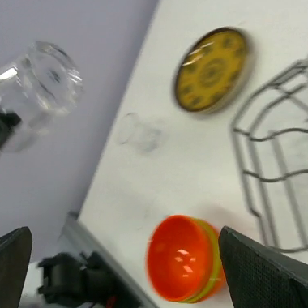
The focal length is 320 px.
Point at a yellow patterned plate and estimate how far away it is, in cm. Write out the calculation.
Position in the image: (212, 71)
Edges: (191, 111), (233, 29)
Span in the image = √((233 − 191)² + (111 − 29)²) = 92 px
Real span ≈ 14.5 cm
Distance from the camera = focal length × real span ÷ span in the image = 320 × 14.5 ÷ 92 = 50.4 cm
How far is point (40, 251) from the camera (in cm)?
87.2
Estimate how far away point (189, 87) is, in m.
0.573
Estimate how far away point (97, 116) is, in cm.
83.5
